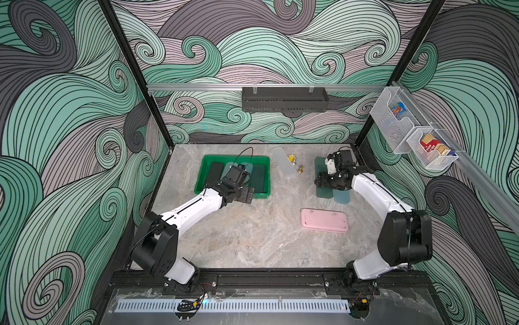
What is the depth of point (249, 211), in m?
0.949
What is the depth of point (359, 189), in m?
0.605
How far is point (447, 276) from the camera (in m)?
0.695
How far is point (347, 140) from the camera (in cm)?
125.8
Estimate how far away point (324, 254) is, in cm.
82.4
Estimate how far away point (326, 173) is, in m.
0.821
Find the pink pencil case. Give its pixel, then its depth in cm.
(312, 219), 89.7 cm
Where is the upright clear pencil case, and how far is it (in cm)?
(283, 160), 113.6 cm
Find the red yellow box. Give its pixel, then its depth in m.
(429, 142), 0.674 m
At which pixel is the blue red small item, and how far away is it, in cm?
(400, 108), 84.4 cm
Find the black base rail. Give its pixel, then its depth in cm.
(391, 282), 76.5 cm
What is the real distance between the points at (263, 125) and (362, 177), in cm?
69.2
